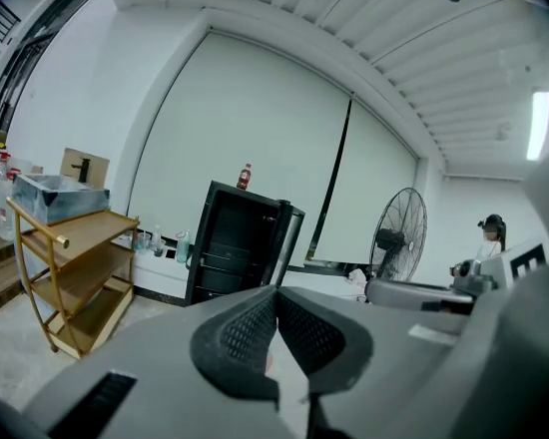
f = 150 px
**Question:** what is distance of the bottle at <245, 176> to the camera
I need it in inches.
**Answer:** 32.4 inches.

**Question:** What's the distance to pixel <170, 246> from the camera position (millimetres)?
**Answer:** 1171 millimetres.

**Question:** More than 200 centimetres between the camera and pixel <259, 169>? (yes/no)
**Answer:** No.

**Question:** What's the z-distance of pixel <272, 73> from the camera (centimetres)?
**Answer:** 111.0 centimetres.

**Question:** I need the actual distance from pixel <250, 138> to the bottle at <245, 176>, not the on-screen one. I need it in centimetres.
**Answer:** 57.8 centimetres.

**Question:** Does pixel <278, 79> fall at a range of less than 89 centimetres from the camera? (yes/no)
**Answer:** No.

